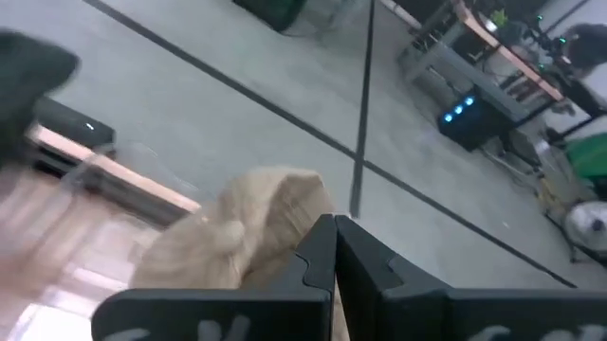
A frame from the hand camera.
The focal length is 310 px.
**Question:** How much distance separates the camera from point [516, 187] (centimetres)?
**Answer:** ~327.7 cm

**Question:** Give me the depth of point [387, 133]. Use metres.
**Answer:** ~2.452 m

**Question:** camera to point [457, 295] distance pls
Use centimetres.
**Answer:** ~3.6 cm

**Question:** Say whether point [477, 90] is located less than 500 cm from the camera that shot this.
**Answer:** yes

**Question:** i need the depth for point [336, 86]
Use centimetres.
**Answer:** ~241.9 cm

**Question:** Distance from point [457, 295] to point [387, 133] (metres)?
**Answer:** ~2.521 m

